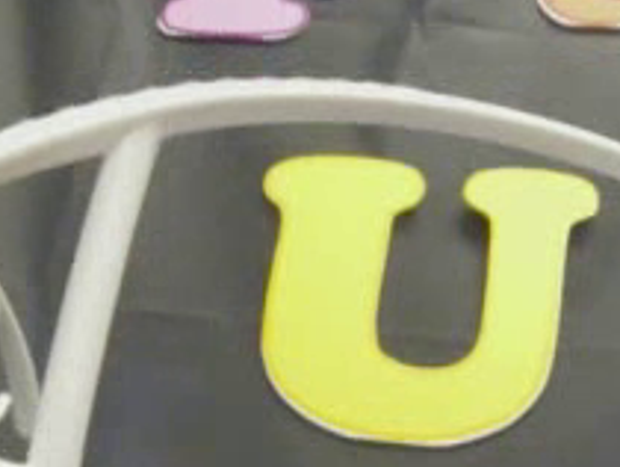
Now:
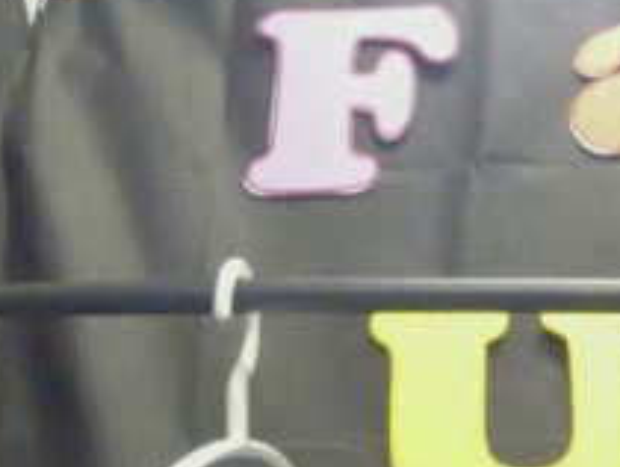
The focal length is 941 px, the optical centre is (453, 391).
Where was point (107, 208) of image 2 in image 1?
[6, 38]
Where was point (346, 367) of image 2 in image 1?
[229, 225]
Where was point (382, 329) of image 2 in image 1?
[278, 184]
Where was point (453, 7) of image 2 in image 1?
out of view
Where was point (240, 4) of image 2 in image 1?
out of view
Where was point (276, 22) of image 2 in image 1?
out of view
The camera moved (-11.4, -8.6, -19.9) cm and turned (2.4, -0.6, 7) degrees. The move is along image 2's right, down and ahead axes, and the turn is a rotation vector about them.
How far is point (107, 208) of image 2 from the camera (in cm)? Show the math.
Same point in image 1: (6, 38)
Lens distortion: too large to triangulate
Depth by eye ≈ 119.5 cm
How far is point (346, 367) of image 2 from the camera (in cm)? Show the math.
Same point in image 1: (229, 225)
Lens distortion: too large to triangulate
Depth by eye ≈ 114.2 cm
